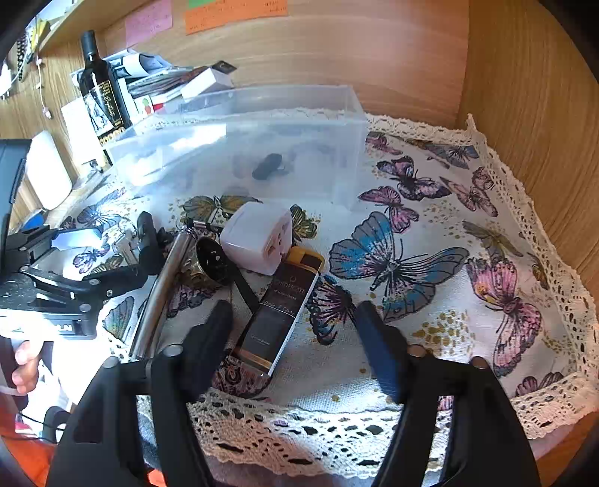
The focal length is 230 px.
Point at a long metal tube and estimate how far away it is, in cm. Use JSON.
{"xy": [161, 284], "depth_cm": 12.5}
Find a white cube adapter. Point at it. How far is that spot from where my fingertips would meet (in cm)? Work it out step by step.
Where the fingertips would meet: at (295, 312), depth: about 12.9 cm
White cube adapter: at (258, 241), depth: about 11.6 cm
Forward = object depth - fingertip depth = 11.6 - 12.9 = -1.3 cm
Right of the fingertips: about -1.9 cm
Down from the fingertips: about -4.0 cm
Straight-line distance = sqrt(forward^2 + right^2 + down^2) = sqrt((-1.3)^2 + (-1.9)^2 + (-4.0)^2) = 4.6 cm
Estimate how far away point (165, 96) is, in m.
0.286
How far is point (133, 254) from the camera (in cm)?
15.8
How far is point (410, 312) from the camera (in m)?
0.110
